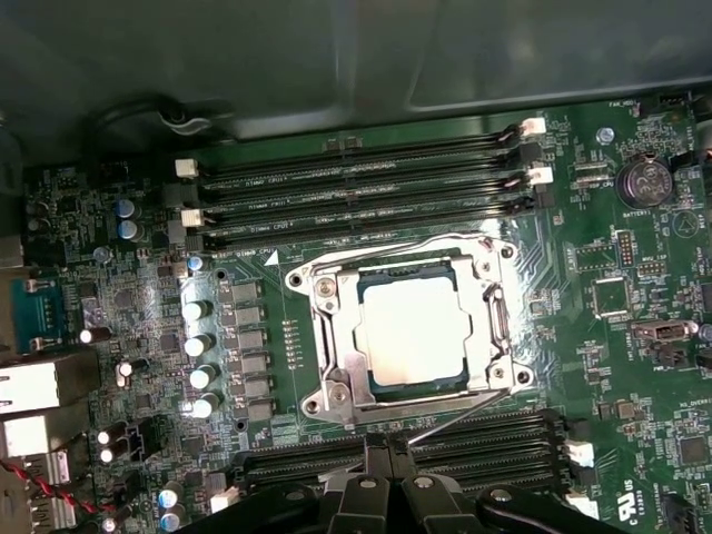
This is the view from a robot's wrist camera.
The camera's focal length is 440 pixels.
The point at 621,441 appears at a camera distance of 7.8 in.
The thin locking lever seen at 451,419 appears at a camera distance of 7.6 in.
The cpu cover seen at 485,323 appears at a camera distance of 7.4 in.
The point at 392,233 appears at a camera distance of 7.6 in.
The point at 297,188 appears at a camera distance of 7.5 in.
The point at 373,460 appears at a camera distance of 5.1 in.
